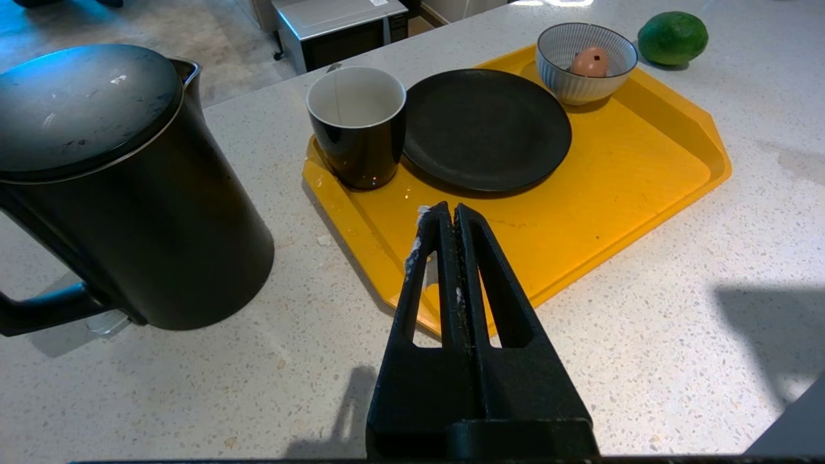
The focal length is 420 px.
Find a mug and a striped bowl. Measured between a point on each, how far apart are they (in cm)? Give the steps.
Mug: pixel (356, 97), depth ≈ 41.9 cm
Striped bowl: pixel (568, 37), depth ≈ 52.4 cm
Difference in the image plane ≈ 27.5 cm
Depth difference = 52.4 - 41.9 = 10.5 cm
Straight-line distance = sqrt(difference in the image plane^2 + depth difference^2) = sqrt(27.5^2 + 10.5^2) = 29.4 cm
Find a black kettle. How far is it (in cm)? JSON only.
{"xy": [121, 191], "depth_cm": 23.3}
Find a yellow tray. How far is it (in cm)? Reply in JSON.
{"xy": [646, 162], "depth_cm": 47.2}
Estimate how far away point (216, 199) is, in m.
0.296
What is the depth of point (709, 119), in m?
0.474
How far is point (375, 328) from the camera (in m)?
0.359
